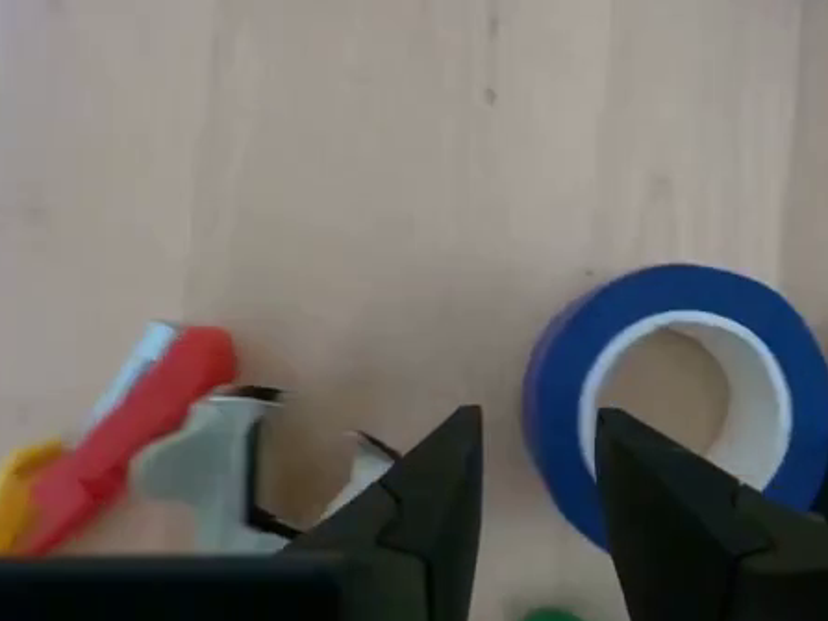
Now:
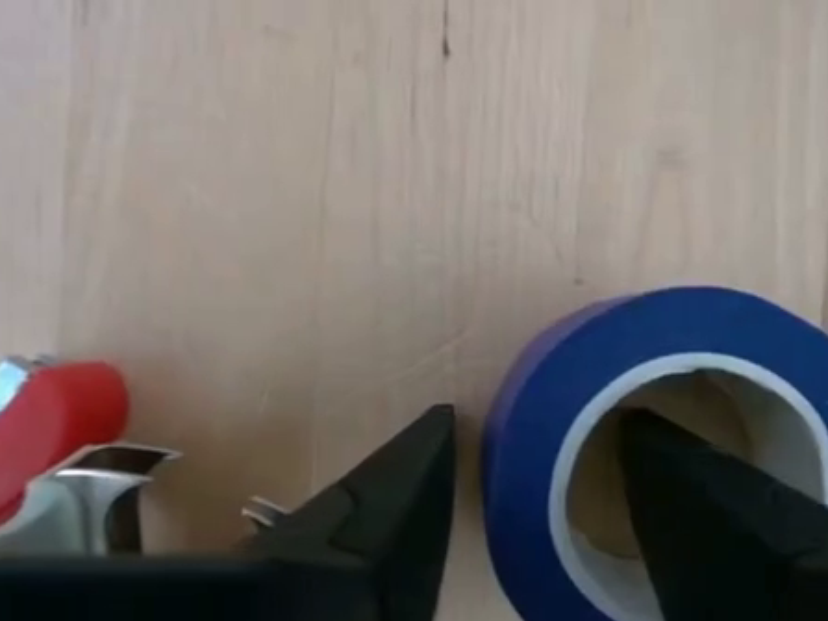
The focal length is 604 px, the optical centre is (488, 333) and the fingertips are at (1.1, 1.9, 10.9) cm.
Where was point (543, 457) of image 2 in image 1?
[570, 395]
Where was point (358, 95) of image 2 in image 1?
[425, 128]
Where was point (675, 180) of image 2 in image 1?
[664, 199]
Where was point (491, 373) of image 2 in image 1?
[528, 336]
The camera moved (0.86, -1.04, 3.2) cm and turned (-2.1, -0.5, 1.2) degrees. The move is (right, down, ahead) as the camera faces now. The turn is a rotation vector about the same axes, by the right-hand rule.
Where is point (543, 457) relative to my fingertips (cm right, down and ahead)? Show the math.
In image 1: (570, 395)
Lens distortion: small
Without the rotation = (570, 395) rotated by (2.1, 0.5, -1.2) degrees = (576, 371)
Parallax in y = 371 - 457 = -86 px
Pixels from centre = 371 - 333 = 38 px
Depth = (focal length * move down - pixels from centre * move ahead) / parallax = (604 * (-1.04) - 38 * 3.2) / (-86) = (-628.16 - 121.6) / (-86) = -749.76 / (-86) = 8.7 cm
Right of the camera = (x - centre x) * depth / focal length = (543 - 488) * 8.7 / 604 = 0.8 cm
Down from the camera = (y - centre y) * depth / focal length = (457 - 333) * 8.7 / 604 = 1.8 cm
From the fingertips = (right, down, depth) - fingertips = (0.8, 1.8, 8.7) - (1.1, 1.9, 10.9) = (-0.3, -0.1, -2.2) cm
Would closing now pinch that exact spot? yes
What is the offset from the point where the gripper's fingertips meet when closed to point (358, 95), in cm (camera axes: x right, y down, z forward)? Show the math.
In image 1: (425, 128)
Lens distortion: small
Without the rotation = (425, 128) rotated by (2.1, 0.5, -1.2) degrees = (425, 105)
Parallax in x = 425 - 358 = 67 px
Pixels from centre = 425 - 488 = -63 px
Depth = (focal length * move right - pixels from centre * move ahead) / parallax = (604 * 0.86 - (-63) * 3.2) / 67 = (519.44 - (-201.6)) / 67 = 721.04 / 67 = 10.8 cm
Right of the camera = (x - centre x) * depth / focal length = (358 - 488) * 10.8 / 604 = -2.3 cm
Down from the camera = (y - centre y) * depth / focal length = (95 - 333) * 10.8 / 604 = -4.3 cm
From the fingertips = (right, down, depth) - fingertips = (-2.3, -4.3, 10.8) - (1.1, 1.9, 10.9) = (-3.4, -6.2, -0.1) cm
Would closing now pinch that exact spot? no
